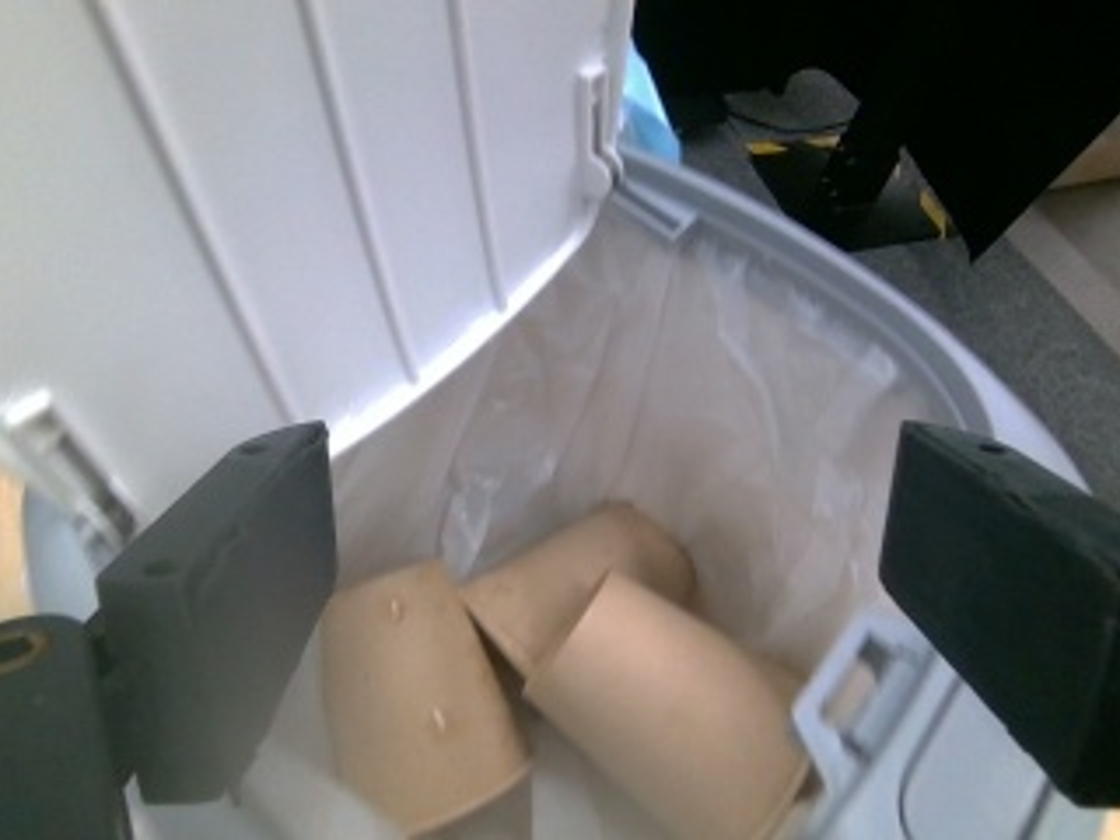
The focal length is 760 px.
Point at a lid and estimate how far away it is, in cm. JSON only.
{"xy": [183, 218], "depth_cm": 12.8}
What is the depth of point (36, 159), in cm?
10.6
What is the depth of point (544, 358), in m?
0.278
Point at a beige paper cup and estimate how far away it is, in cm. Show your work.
Location: (425, 736)
Edges: (334, 733), (487, 666)
Apparent size = √((487 - 334)² + (733 - 666)²) = 167 px
Real size ≈ 5.6 cm
Distance = focal length · real size / apparent size = 760 · 5.6 / 167 = 25.5 cm
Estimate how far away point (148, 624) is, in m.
0.063
